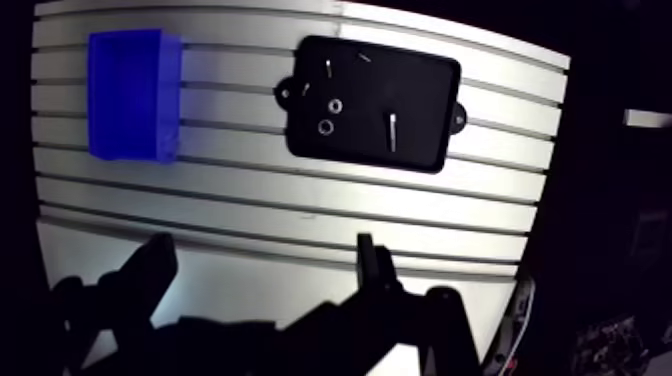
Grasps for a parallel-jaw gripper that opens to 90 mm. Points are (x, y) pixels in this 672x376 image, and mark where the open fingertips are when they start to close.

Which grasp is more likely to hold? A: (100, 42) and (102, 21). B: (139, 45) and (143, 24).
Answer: B

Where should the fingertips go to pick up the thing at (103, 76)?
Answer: [[130, 24], [131, 48]]

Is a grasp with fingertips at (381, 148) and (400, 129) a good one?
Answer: No

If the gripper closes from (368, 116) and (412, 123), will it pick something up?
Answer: Yes

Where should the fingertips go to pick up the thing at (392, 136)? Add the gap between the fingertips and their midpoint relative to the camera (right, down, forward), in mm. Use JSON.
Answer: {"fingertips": [[377, 133], [404, 131]], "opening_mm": 35, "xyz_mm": [74, -83, 475]}

